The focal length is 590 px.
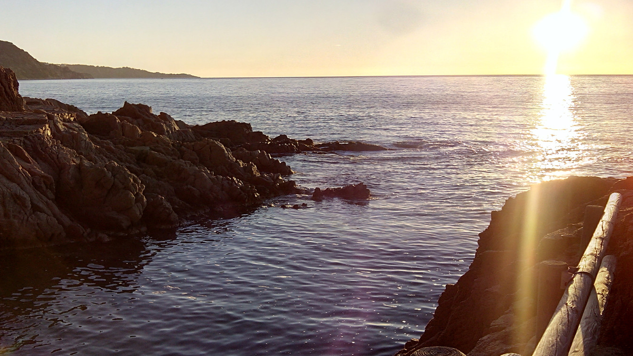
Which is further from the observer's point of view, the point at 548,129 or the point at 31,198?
the point at 548,129

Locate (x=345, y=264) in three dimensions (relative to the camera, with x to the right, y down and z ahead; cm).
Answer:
(79, 239, 1629)

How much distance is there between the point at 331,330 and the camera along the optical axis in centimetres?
1195

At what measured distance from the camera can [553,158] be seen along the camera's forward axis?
41227 millimetres

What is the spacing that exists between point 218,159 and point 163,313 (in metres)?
14.6

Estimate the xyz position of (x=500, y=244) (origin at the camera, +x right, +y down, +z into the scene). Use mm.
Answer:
(3389, 1241, 11192)

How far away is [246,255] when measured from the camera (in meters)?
17.3

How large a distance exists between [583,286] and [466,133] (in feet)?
180

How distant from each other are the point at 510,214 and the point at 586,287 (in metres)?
6.14

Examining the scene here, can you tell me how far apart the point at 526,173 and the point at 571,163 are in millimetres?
6469

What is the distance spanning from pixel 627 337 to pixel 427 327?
154 inches

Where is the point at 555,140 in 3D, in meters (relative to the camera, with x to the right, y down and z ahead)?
(20.81, -3.28, 53.32)

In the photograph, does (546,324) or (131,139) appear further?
(131,139)

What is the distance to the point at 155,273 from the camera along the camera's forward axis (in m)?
15.6

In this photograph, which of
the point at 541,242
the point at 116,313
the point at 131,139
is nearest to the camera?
the point at 541,242

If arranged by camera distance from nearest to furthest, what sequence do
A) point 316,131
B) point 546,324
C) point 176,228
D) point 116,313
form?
point 546,324, point 116,313, point 176,228, point 316,131

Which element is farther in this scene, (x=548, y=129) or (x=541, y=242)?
(x=548, y=129)

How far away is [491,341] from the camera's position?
21.4ft

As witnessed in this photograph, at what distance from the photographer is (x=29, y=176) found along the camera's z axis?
18.2 metres

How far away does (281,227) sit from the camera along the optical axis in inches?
821

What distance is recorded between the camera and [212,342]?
1139cm

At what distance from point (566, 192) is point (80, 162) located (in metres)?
15.7

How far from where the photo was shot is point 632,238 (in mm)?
7219
